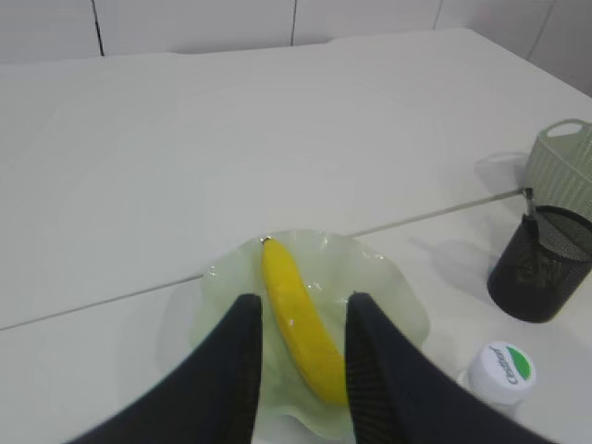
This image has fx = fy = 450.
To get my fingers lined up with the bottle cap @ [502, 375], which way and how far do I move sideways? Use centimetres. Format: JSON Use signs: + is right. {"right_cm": 11.0}
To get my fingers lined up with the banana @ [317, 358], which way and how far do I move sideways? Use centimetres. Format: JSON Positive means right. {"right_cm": 1.4}
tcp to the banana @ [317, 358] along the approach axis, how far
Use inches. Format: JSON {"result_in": 8.9}
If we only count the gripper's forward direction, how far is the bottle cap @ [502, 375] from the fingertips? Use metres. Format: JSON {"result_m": 0.102}
